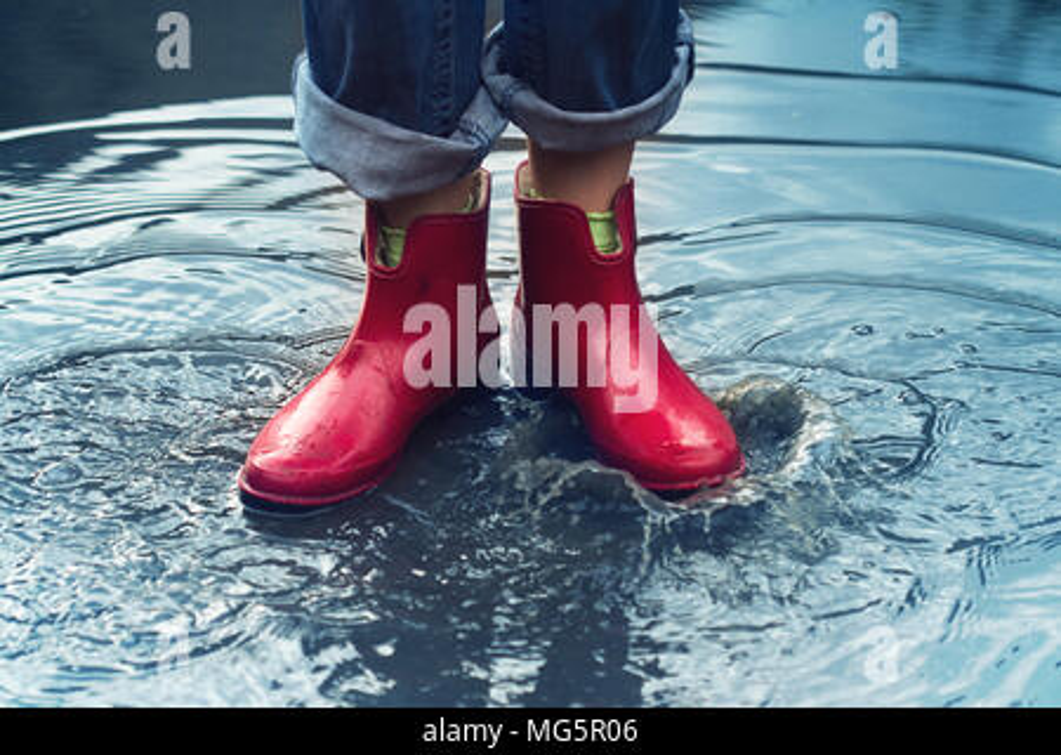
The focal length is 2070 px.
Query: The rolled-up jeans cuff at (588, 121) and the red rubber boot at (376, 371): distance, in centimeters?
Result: about 24.1 cm
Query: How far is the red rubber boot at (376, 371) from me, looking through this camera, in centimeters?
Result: about 151.0 cm
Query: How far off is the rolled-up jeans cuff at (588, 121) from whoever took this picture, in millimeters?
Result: about 1441 mm
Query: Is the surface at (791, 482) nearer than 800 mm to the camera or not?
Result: no
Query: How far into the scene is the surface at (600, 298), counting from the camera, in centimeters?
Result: about 151.2 cm
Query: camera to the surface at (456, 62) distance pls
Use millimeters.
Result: about 1428 mm
